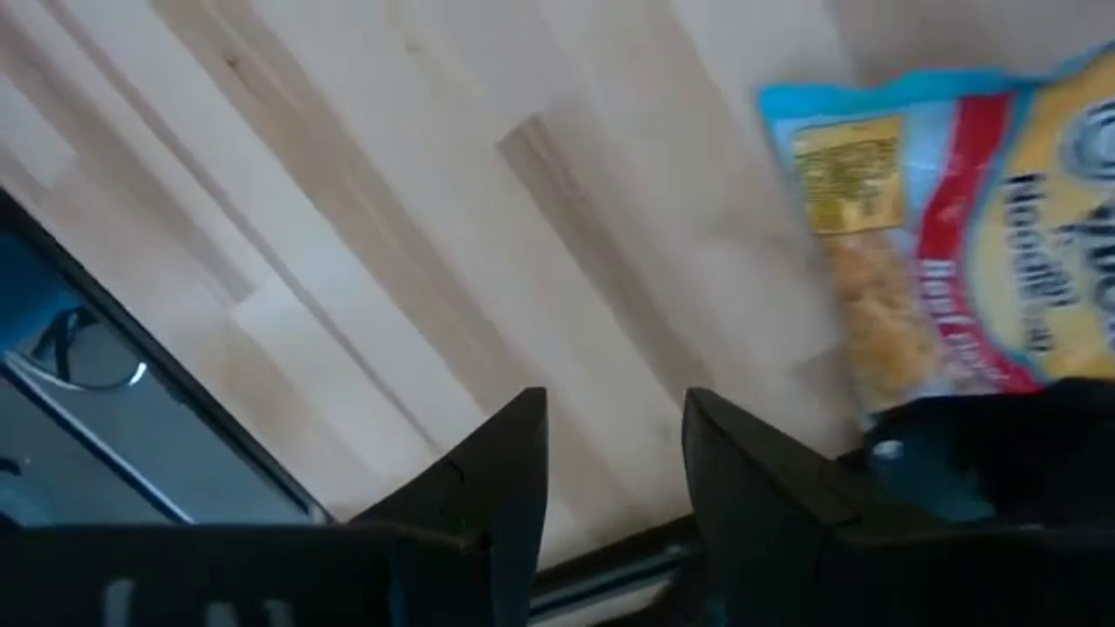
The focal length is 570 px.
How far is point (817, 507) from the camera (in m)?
0.062
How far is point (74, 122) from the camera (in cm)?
26.6
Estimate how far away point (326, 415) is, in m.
0.322
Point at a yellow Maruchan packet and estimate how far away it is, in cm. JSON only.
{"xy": [950, 164], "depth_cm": 16.7}
